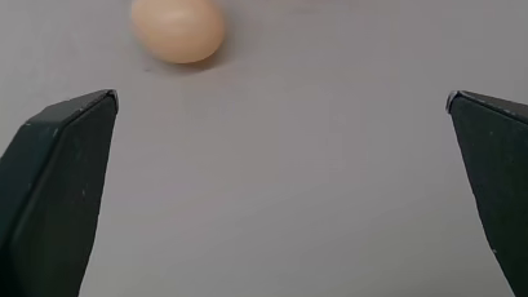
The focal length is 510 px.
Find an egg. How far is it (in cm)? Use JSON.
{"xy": [178, 22], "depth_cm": 23.6}
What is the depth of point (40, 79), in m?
0.271
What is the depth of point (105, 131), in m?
0.094
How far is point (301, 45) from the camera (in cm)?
24.8
